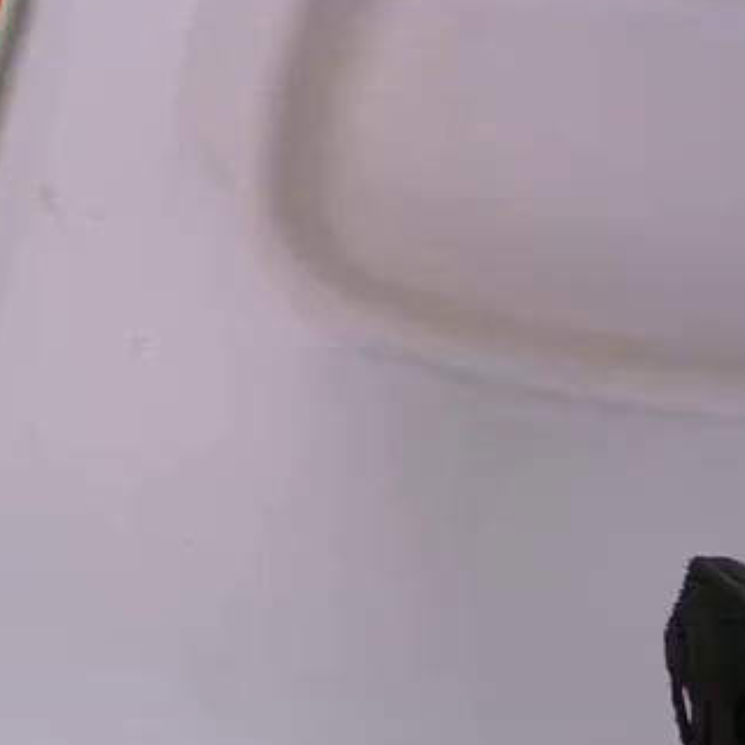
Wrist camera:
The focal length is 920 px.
> The white dish at [620, 145] — left of the gripper or not? Write 1 for yes and 0 for no.
0
> How far ahead, along the approach direction, is the white dish at [620, 145] from the gripper fingers in cm?
Still 20.3 cm.
